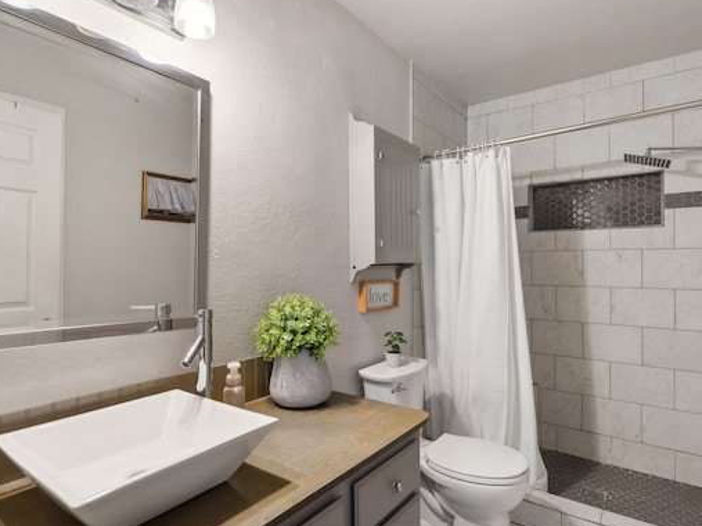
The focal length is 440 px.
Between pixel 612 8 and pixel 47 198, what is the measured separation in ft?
8.05

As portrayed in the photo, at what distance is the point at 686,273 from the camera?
99.7 inches

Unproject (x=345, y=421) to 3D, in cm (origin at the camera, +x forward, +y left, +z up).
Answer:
(140, 2, -50)

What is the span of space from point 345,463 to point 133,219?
0.88 metres

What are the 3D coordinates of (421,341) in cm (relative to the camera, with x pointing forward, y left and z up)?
(268, -42, -47)

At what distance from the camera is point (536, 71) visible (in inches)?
108

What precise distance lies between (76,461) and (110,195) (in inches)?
26.0

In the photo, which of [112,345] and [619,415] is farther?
[619,415]

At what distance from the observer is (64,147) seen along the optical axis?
1.11 metres

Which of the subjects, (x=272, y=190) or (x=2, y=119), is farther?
(x=272, y=190)

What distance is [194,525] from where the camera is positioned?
33.3 inches

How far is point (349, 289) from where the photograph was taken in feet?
6.86

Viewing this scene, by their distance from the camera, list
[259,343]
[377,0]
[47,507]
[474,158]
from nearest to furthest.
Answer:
[47,507] → [259,343] → [377,0] → [474,158]

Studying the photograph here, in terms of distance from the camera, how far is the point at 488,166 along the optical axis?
92.4 inches

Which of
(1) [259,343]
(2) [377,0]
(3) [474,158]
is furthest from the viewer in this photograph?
(3) [474,158]

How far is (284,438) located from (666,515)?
2.07 m

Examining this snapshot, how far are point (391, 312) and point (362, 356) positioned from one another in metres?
0.34

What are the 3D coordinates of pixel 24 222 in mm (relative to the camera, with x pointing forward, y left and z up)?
(1031, 767, 96)

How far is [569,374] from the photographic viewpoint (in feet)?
9.53

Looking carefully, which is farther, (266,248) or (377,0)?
(377,0)

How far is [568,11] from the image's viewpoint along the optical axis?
6.89 feet

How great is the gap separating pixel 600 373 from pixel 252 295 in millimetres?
2336

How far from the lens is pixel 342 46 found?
2053 millimetres
